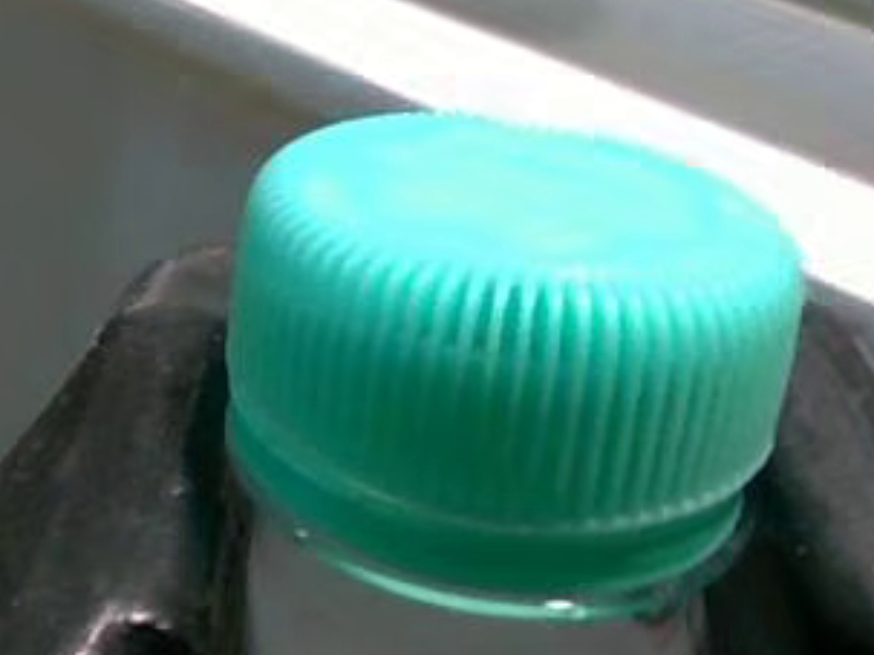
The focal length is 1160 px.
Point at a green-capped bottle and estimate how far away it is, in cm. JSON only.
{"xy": [509, 341], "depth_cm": 5.7}
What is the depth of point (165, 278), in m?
0.081
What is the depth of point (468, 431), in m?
0.058
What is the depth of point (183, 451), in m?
0.065
